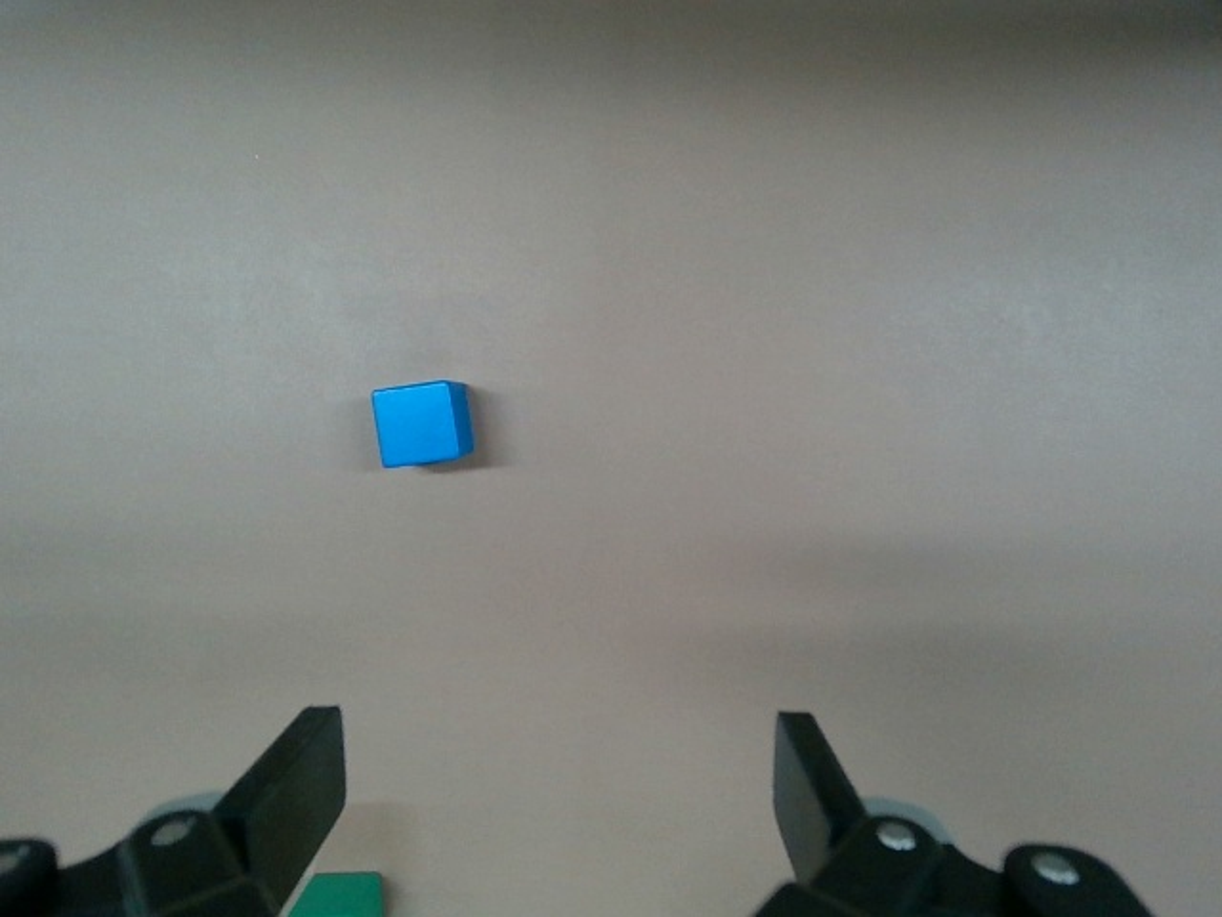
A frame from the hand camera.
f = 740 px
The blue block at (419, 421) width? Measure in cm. 5.9 centimetres
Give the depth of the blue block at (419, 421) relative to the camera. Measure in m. 0.453 metres
